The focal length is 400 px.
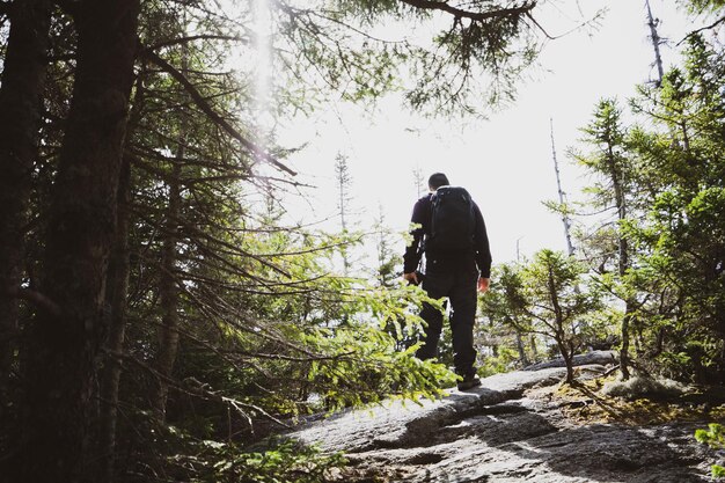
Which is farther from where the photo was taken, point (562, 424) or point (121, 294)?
point (562, 424)

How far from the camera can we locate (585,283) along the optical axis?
15.5 ft

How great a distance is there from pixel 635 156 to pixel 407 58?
24.7 ft

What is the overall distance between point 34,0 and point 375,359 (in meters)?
3.28

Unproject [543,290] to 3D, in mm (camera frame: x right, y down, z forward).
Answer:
(2330, 625, 5184)

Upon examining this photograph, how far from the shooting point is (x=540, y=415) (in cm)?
441

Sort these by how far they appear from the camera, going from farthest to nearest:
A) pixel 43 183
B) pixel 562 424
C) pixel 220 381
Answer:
pixel 220 381 → pixel 562 424 → pixel 43 183

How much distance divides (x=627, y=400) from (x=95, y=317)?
4.98 m

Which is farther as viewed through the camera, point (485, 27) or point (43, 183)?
point (485, 27)

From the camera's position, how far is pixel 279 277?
14.0ft

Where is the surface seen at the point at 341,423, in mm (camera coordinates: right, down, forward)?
(-288, 2445, 5422)

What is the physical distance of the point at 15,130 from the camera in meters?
2.41

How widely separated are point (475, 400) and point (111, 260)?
171 inches

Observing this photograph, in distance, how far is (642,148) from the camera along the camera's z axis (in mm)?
7008

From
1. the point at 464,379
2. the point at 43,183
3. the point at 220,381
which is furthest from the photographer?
the point at 220,381

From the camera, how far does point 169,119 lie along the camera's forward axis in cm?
420

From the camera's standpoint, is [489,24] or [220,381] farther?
[220,381]

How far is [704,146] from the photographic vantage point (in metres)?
7.37

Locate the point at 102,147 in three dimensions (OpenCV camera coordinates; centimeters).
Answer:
(-150, -54, 233)

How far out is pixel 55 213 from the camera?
2.16 metres

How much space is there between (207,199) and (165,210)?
4.97 ft

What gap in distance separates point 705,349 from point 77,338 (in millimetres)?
5605

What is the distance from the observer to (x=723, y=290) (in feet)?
11.4
